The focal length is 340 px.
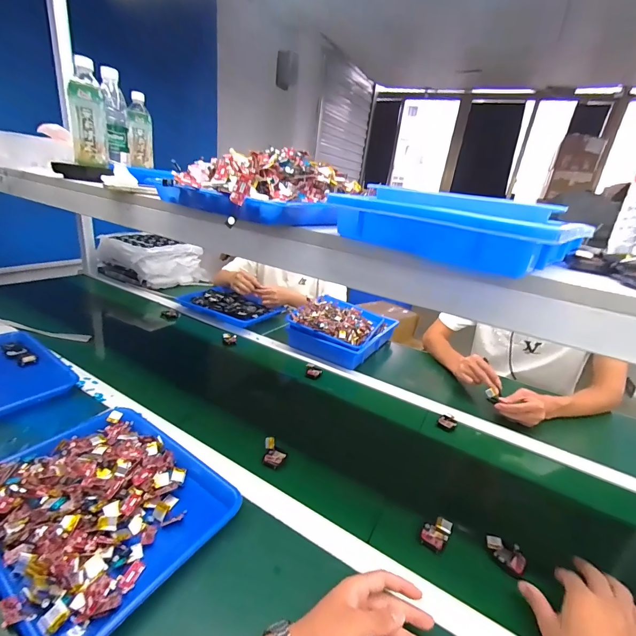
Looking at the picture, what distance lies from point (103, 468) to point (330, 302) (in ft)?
2.57

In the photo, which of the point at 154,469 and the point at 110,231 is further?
the point at 110,231

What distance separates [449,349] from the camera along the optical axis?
1004 mm

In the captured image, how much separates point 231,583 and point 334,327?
62.0cm

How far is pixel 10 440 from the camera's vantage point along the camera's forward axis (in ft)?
1.89

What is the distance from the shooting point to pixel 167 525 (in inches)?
18.26

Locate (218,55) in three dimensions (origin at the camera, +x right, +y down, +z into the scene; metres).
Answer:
(-0.592, -1.560, 2.018)

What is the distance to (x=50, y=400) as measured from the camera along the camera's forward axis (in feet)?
2.15

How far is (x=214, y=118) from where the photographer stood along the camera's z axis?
6.797 feet

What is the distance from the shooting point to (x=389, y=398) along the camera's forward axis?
0.82 m

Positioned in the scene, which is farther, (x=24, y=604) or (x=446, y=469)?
(x=446, y=469)

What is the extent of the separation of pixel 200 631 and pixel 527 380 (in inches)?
38.86

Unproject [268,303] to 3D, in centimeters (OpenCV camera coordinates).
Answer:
(-16.9, -4.8, 116.1)

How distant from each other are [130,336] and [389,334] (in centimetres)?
118.4

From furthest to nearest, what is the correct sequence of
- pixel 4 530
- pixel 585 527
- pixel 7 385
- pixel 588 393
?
pixel 585 527 → pixel 588 393 → pixel 7 385 → pixel 4 530

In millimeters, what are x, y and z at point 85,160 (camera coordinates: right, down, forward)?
(-458, -311, 669)

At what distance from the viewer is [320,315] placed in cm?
103.9

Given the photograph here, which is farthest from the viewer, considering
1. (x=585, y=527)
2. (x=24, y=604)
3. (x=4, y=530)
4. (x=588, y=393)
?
(x=585, y=527)

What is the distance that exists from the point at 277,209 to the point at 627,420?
7.536 ft

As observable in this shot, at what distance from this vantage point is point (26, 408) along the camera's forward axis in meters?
0.63

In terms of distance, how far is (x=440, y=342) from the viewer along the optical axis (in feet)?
3.41

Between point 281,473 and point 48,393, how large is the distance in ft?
1.60

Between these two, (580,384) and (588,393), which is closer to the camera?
(588,393)
